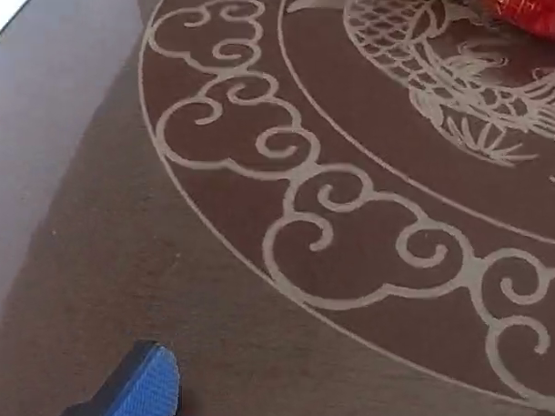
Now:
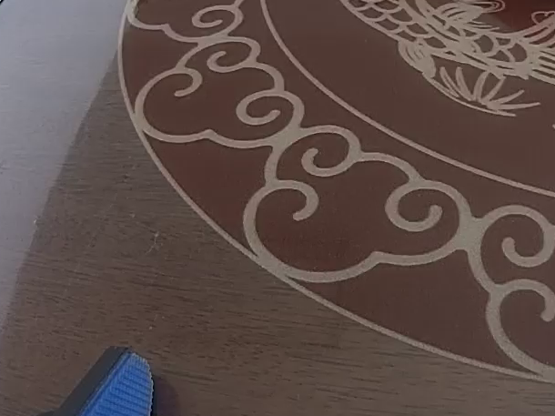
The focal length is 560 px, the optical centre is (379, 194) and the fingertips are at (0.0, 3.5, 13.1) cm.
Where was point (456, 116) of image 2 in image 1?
[460, 163]
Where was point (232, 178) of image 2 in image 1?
[251, 207]
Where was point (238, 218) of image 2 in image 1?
[258, 245]
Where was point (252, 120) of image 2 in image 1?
[271, 153]
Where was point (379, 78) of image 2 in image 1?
[391, 122]
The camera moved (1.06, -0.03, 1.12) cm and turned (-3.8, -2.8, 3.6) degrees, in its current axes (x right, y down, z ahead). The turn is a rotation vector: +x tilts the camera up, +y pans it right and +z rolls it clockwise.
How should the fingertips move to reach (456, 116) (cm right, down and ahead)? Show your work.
Match in image 1: (460, 163)
Lens distortion: small
Without the rotation = (460, 163) rotated by (3.8, 2.8, -3.6) degrees = (485, 119)
Disparity in x = 485 - 456 = 29 px
Pixels from centre = 485 - 379 = 106 px
Depth = (focal length * move right - pixels from centre * move ahead) / disparity = (560 * 1.06 - 106 * 1.12) / 29 = (593.6 - 118.72) / 29 = 474.88 / 29 = 16.4 cm
Right of the camera = (x - centre x) * depth / focal length = (456 - 379) * 16.4 / 560 = 2.3 cm
Down from the camera = (y - centre y) * depth / focal length = (116 - 194) * 16.4 / 560 = -2.3 cm
Offset = (right, down, depth) - fingertips = (2.3, -2.3, 16.4) - (0.0, 3.5, 13.1) = (2.3, -5.8, 3.3) cm
Between the fingers? no
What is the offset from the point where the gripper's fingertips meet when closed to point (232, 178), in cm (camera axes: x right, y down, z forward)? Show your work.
Match in image 1: (251, 207)
Lens distortion: small
Without the rotation = (251, 207) rotated by (3.8, 2.8, -3.6) degrees = (279, 177)
Disparity in x = 279 - 232 = 47 px
Pixels from centre = 279 - 379 = -100 px
Depth = (focal length * move right - pixels from centre * move ahead) / disparity = (560 * 1.06 - (-100) * 1.12) / 47 = (593.6 - (-112)) / 47 = 705.6 / 47 = 15.0 cm
Right of the camera = (x - centre x) * depth / focal length = (232 - 379) * 15.0 / 560 = -3.9 cm
Down from the camera = (y - centre y) * depth / focal length = (178 - 194) * 15.0 / 560 = -0.4 cm
Offset = (right, down, depth) - fingertips = (-3.9, -0.4, 15.0) - (0.0, 3.5, 13.1) = (-3.9, -3.9, 1.9) cm
Between the fingers? no
